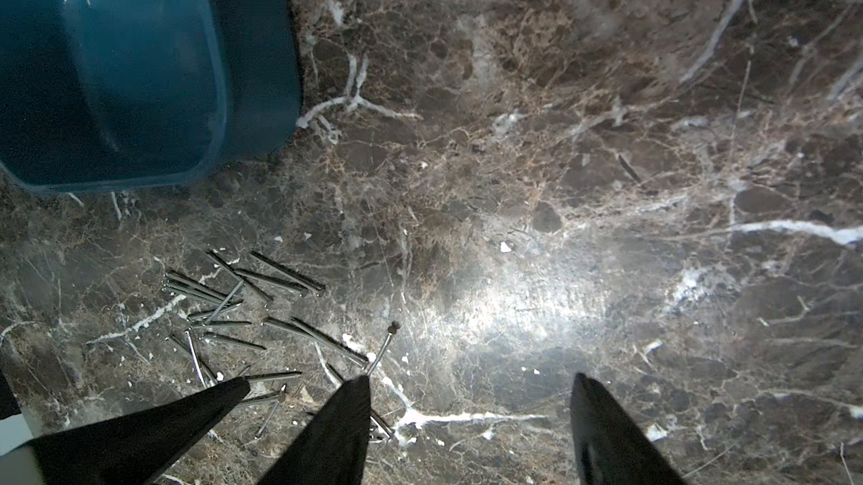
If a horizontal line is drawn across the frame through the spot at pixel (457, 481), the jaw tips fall above it.
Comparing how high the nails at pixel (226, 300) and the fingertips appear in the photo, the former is higher.
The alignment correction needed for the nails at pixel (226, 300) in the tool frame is 21 centimetres to the left and 12 centimetres down.
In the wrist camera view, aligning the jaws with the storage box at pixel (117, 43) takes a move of 28 centimetres to the left and 7 centimetres up.
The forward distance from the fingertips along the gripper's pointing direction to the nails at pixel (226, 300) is 16 centimetres.
